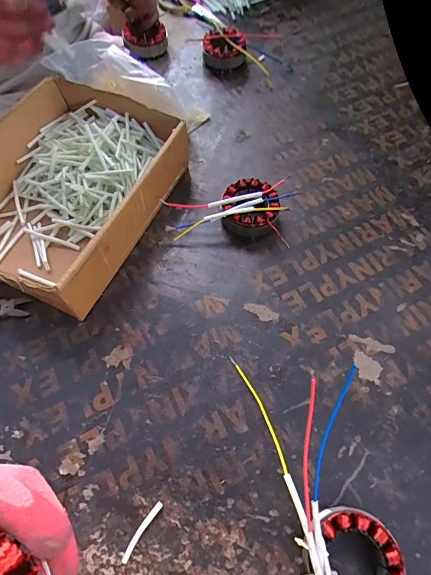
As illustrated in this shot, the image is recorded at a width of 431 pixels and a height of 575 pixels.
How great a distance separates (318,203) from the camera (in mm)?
557

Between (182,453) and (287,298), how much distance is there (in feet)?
0.774

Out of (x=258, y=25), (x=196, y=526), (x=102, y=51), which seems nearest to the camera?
(x=196, y=526)

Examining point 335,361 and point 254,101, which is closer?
point 335,361

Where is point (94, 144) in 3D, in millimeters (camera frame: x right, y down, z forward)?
(-183, -217, 532)

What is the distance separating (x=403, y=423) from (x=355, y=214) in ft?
0.991

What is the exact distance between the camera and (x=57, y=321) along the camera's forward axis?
0.469 metres

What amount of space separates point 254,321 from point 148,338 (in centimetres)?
14.1

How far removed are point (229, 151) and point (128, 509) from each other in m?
0.533

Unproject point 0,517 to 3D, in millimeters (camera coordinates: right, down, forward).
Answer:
(-93, 99, 152)

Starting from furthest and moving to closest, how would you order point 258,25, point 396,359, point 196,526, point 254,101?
1. point 258,25
2. point 254,101
3. point 396,359
4. point 196,526

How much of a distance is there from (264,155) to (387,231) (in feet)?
0.770

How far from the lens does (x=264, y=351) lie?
44.9 cm

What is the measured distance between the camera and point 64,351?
0.452m

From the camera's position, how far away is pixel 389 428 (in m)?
0.407

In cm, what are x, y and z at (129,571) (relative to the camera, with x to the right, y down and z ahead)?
(-8.6, 28.5, 35.2)

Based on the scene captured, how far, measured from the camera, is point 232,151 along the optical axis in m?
0.603

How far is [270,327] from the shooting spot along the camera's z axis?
465mm

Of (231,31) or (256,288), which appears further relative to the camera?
(231,31)

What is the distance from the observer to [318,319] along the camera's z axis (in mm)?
469

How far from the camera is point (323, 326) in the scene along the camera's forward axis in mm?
464

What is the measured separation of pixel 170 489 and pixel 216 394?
0.112 meters
